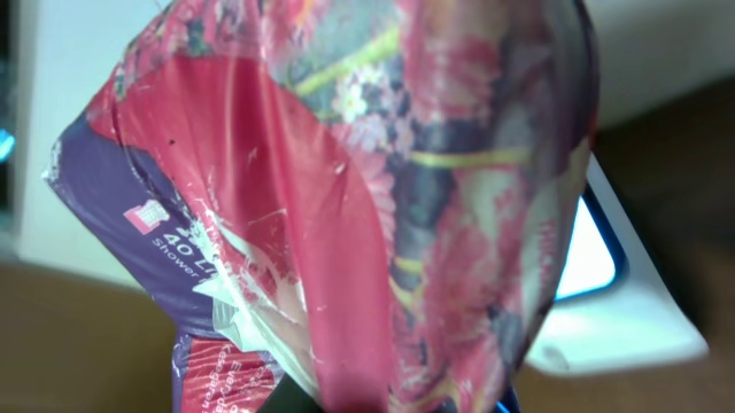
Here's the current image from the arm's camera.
Would you say the spot at pixel (670, 135) lies more than 110 millimetres from where the camera is? yes
Is it the case that the spot at pixel (632, 160) lies farther from the camera than the spot at pixel (714, 337)? yes
The spot at pixel (640, 18) — depth? 201 millimetres
At what distance from the camera does the spot at pixel (639, 157) appear? 255 millimetres
What's the distance to the spot at pixel (124, 340) from the camera position? 751 millimetres
Roughly how far is the spot at pixel (714, 337) from the spot at pixel (639, 157) in the actual scene? 120 millimetres
Estimate depth: the spot at pixel (20, 341). 657 millimetres
Taking depth into account, what's the distance between the spot at pixel (124, 340) and the spot at pixel (20, 341)? 159 millimetres
